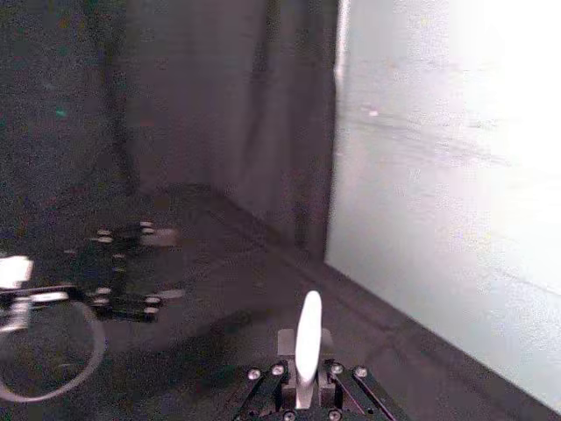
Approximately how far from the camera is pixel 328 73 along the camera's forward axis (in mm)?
765

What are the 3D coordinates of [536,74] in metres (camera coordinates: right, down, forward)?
(0.386, -0.206, 0.514)

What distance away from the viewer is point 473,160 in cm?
61.5

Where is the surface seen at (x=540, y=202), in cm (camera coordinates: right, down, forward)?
(42.1, -1.4, 55.2)

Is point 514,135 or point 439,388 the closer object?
point 439,388

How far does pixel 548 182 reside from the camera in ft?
1.762

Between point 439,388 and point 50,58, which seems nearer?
point 439,388

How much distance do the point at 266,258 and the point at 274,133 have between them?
0.383m

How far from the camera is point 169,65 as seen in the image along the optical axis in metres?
0.697

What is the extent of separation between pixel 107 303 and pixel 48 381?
127 millimetres

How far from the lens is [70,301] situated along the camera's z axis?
313mm

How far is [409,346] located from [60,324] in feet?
1.348

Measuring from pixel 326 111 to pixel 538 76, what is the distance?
400mm

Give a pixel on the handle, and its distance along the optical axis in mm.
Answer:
[308,338], 142 mm

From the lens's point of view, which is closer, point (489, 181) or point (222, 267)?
point (222, 267)

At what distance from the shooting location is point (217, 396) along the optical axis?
33.4cm

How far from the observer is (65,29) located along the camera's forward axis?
590 mm

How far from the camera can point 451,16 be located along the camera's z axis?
584 mm
